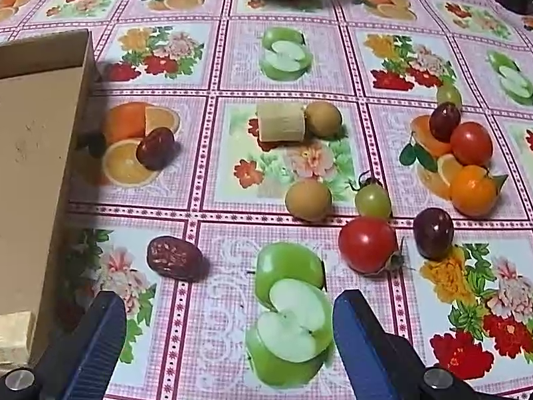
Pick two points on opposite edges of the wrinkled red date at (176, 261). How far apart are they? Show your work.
Real size: about 2.2 cm
Opposite edges: (173, 278), (182, 238)
Apparent size = sqrt((182 - 173)^2 + (278 - 238)^2) = 41 px
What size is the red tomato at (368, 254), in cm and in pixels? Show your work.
Real size: about 3.4 cm
Opposite edges: (368, 215), (368, 276)
Apparent size = 276 - 215 = 61 px
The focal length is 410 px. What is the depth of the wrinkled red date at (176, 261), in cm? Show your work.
Distance from the camera = focal length * real size / apparent size = 410 * 2.2 / 41 = 22.0 cm
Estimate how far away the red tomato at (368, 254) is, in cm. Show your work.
Distance from the camera = focal length * real size / apparent size = 410 * 3.4 / 61 = 22.9 cm
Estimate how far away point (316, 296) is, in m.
0.219
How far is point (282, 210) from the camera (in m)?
0.257
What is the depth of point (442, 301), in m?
0.209
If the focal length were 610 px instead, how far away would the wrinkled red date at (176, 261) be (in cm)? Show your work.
Distance from the camera = focal length * real size / apparent size = 610 * 2.2 / 41 = 32.7 cm
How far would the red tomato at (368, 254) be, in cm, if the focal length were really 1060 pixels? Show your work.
Distance from the camera = focal length * real size / apparent size = 1060 * 3.4 / 61 = 59.1 cm
